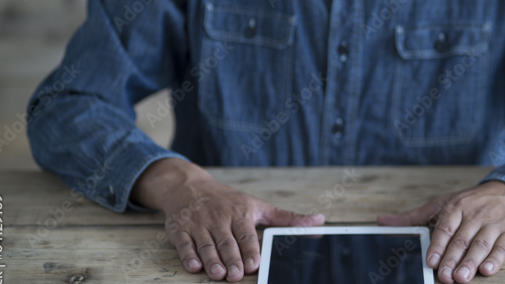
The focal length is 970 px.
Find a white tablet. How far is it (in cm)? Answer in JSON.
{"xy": [344, 273], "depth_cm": 120.2}
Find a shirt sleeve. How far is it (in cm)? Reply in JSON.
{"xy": [117, 60], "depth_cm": 152.5}
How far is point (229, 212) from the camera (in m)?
1.306
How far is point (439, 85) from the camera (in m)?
1.612
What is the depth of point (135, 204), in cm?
137.8
